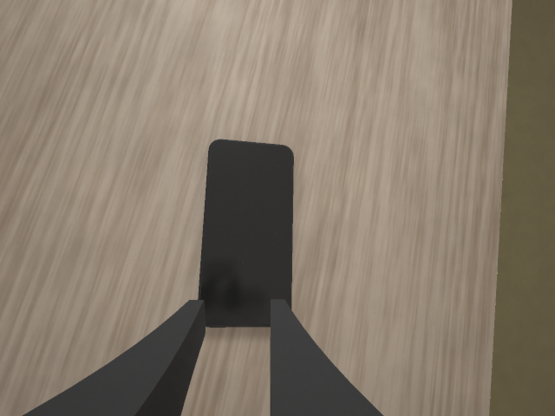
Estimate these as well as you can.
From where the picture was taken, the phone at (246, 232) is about 0.243 m away.
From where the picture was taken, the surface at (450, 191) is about 0.291 m away.
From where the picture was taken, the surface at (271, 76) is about 0.281 m away.
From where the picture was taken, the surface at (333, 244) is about 0.261 m away.
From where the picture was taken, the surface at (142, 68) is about 0.261 m away.
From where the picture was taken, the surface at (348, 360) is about 0.246 m away.
